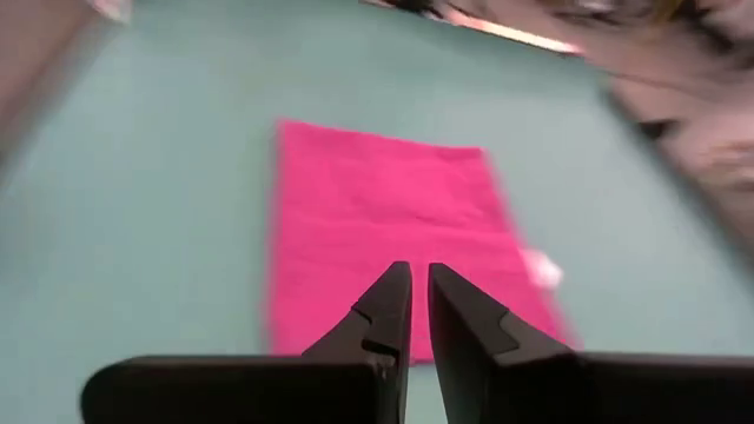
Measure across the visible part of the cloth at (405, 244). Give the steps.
Actual size ≈ 22.5 cm
Edge pixels: (272, 237), (519, 250)
Size in pixels = √((519 - 272)² + (250 - 237)²) = 247 px
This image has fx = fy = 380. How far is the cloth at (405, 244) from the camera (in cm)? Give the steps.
Depth = focal length × actual size / size in pixels = 380 × 22.5 / 247 = 34.6 cm
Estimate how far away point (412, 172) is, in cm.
38.2
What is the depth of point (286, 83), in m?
0.43
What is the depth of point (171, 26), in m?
0.43
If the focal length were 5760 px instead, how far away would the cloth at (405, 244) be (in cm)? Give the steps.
Depth = focal length × actual size / size in pixels = 5760 × 22.5 / 247 = 524.7 cm
